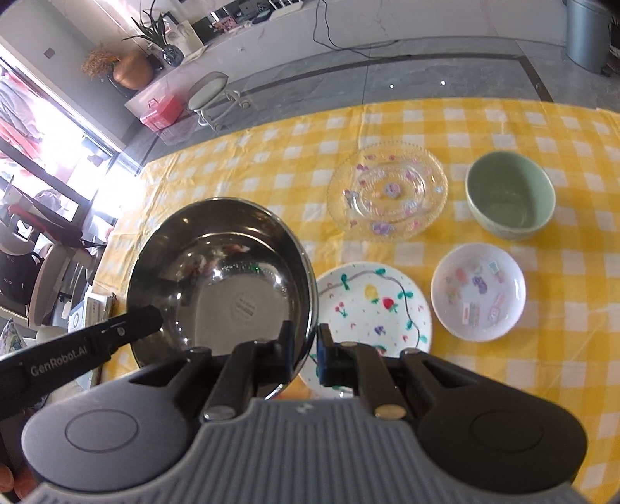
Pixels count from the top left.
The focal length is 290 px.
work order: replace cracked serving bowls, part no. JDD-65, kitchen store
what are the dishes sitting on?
a yellow and white checked tablecloth
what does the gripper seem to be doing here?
it seems to be picking up or moving a piece of dishware.
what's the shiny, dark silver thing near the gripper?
a metal bowl
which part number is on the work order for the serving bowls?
the part number is JDD-65.
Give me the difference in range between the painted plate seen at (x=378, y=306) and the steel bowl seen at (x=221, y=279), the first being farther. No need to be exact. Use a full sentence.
The offset in depth of the painted plate seen at (x=378, y=306) relative to the steel bowl seen at (x=221, y=279) is 10 centimeters.
